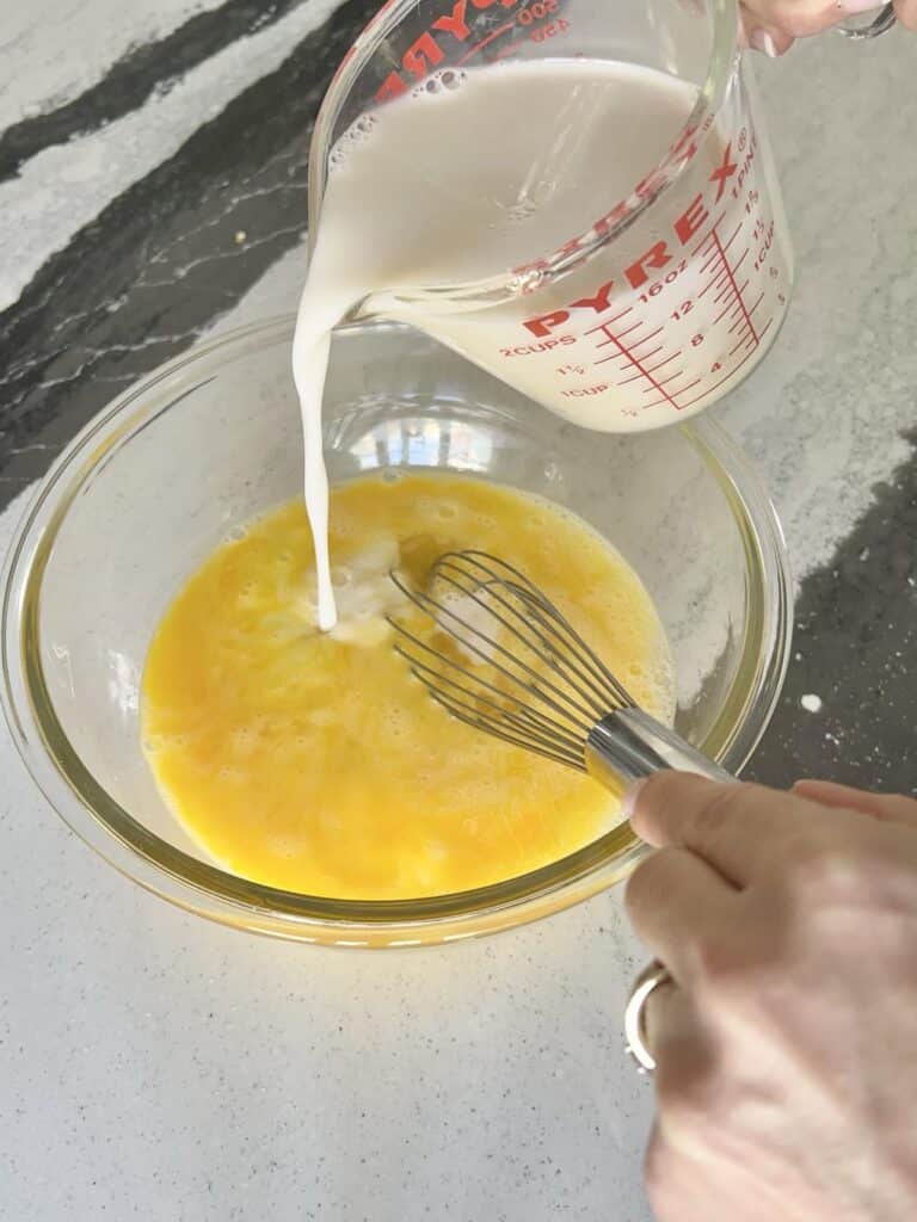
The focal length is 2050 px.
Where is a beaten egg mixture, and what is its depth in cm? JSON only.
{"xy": [358, 711], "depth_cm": 57.0}
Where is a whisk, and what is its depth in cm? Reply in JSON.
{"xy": [529, 673], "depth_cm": 55.7}
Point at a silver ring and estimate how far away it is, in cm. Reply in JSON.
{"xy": [638, 1014], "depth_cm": 42.1}
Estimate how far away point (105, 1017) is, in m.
0.534
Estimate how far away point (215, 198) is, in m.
0.662
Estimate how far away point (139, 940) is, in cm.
54.5
